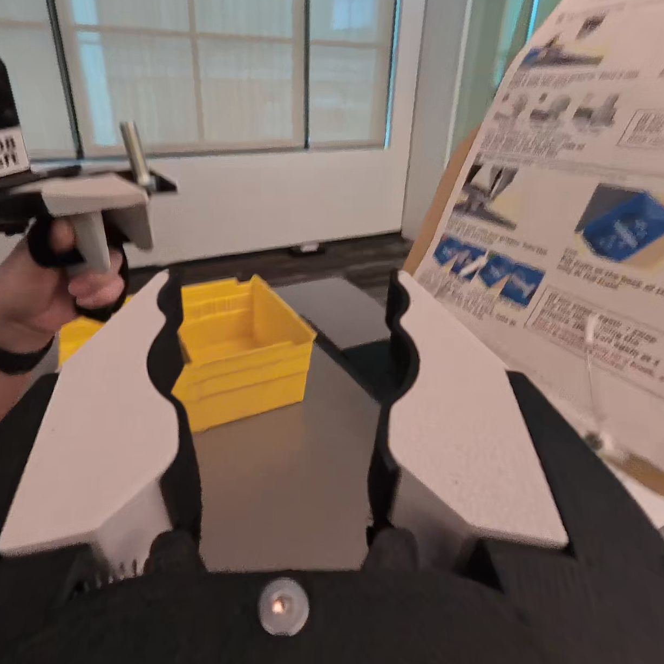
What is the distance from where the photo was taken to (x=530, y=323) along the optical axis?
393 millimetres

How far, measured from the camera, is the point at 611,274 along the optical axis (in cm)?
34.9

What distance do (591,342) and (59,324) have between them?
40.4 cm

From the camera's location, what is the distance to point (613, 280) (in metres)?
0.348

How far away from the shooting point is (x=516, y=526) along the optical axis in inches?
2.65

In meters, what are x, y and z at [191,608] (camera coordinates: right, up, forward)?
(-0.017, -0.031, 0.051)

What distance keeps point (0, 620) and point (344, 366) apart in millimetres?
603

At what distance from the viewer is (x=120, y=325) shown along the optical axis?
0.099 m

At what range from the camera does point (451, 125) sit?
3165mm

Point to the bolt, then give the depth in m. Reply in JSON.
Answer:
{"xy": [133, 150], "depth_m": 0.217}

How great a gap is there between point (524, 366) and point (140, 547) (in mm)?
372

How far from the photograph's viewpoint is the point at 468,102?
3260mm

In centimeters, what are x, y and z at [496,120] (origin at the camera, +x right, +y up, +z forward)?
(16.2, 21.7, 44.3)

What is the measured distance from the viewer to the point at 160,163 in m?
2.610

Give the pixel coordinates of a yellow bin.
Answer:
[248,346]

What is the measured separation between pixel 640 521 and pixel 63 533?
83 mm
